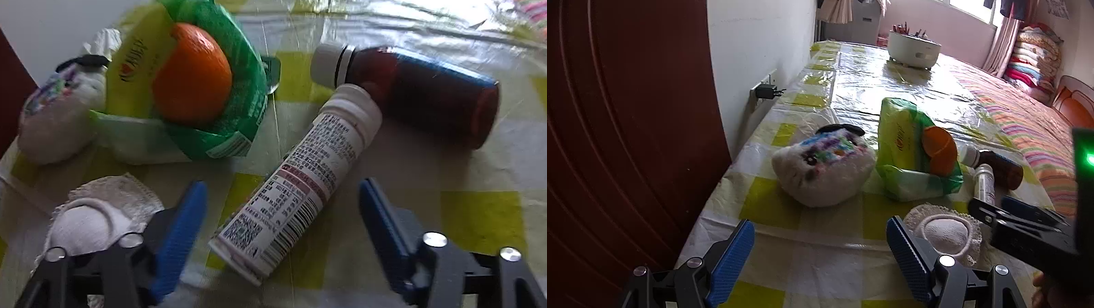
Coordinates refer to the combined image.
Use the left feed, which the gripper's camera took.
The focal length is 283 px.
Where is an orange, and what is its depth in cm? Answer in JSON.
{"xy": [193, 80], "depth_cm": 13.5}
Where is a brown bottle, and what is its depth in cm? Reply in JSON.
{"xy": [431, 94], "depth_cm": 12.5}
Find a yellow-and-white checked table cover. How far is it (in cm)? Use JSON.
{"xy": [486, 209], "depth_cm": 11.4}
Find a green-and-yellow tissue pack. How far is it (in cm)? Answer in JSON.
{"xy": [131, 85], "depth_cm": 15.8}
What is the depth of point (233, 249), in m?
0.097
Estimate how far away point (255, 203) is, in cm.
10.8
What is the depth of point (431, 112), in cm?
12.7
